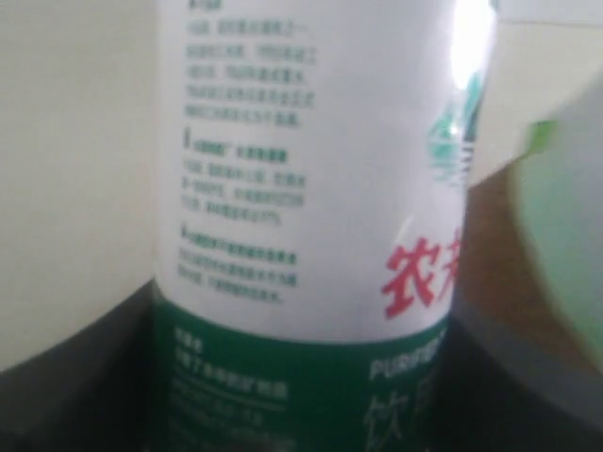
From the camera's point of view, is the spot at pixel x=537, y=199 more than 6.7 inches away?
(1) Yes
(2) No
(1)
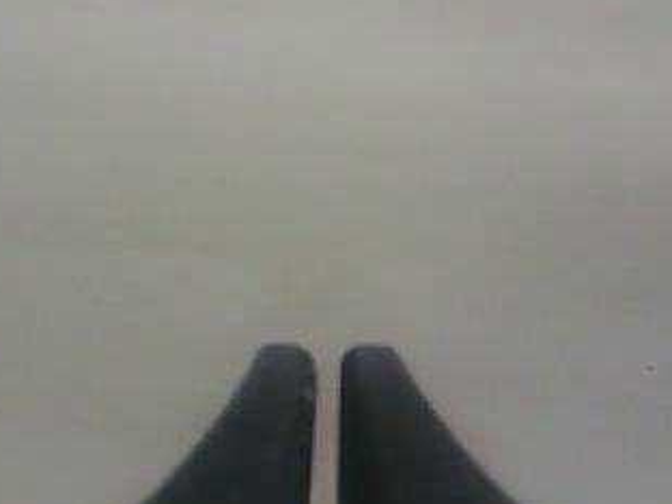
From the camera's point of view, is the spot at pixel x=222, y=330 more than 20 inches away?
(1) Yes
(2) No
(2)
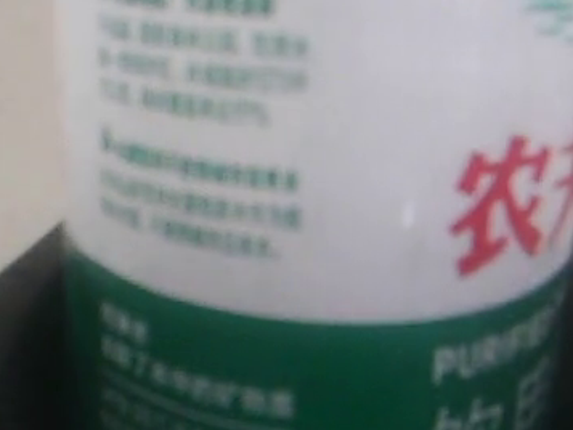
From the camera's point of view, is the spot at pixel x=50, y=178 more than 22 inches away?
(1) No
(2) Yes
(1)
